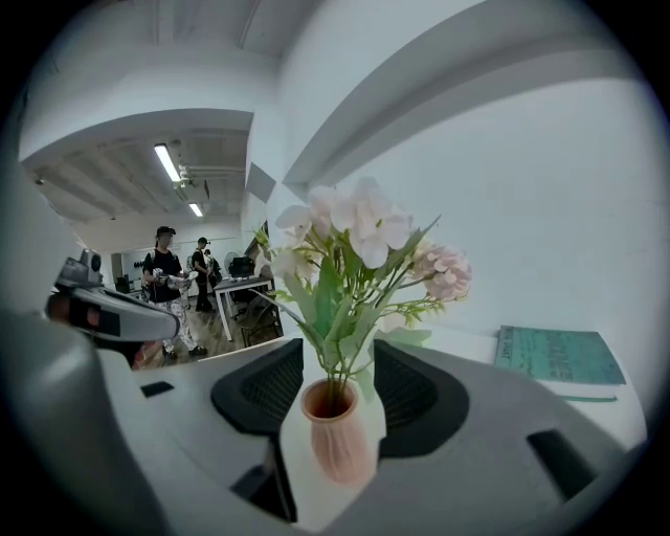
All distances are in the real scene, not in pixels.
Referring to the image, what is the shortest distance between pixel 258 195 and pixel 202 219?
5.078 metres

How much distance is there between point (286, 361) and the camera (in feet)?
0.254

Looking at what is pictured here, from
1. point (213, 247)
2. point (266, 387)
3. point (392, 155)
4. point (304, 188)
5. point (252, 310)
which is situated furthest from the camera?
point (213, 247)

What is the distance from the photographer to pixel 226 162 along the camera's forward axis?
98.39 inches

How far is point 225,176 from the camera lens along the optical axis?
8.657 feet

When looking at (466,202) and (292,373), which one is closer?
(292,373)

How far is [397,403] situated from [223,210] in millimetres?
6046

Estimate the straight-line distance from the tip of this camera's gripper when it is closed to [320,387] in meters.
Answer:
0.060

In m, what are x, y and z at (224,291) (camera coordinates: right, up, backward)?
(-1.453, -0.364, -1.791)

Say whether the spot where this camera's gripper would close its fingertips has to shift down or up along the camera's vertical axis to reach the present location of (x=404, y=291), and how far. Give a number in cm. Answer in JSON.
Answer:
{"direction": "down", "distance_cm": 3.9}

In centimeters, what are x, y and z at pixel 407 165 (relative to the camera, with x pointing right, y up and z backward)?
(21.9, 29.9, -41.3)

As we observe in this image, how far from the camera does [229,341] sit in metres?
1.715

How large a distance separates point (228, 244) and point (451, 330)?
6.067m

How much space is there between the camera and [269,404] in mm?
60

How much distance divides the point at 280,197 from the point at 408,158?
74.8 cm

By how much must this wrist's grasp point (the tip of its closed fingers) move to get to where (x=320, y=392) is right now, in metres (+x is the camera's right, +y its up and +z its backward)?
(-0.007, -0.062, -0.011)

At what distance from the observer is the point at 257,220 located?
7.023ft

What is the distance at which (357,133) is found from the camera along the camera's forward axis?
538mm

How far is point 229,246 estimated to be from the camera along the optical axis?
4836mm

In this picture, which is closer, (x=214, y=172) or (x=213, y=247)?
(x=214, y=172)

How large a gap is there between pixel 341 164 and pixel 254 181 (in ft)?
2.279

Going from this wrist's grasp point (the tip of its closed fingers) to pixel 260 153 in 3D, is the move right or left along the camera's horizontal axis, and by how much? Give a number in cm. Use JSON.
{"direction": "left", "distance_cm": 47.0}

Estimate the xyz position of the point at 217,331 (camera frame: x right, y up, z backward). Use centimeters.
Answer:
(-186.8, -106.5, -202.4)

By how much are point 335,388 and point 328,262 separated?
0.365 ft

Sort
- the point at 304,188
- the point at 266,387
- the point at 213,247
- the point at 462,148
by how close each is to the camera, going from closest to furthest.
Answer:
the point at 266,387 < the point at 462,148 < the point at 304,188 < the point at 213,247

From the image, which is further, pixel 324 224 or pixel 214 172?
pixel 214 172

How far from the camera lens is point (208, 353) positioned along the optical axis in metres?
1.443
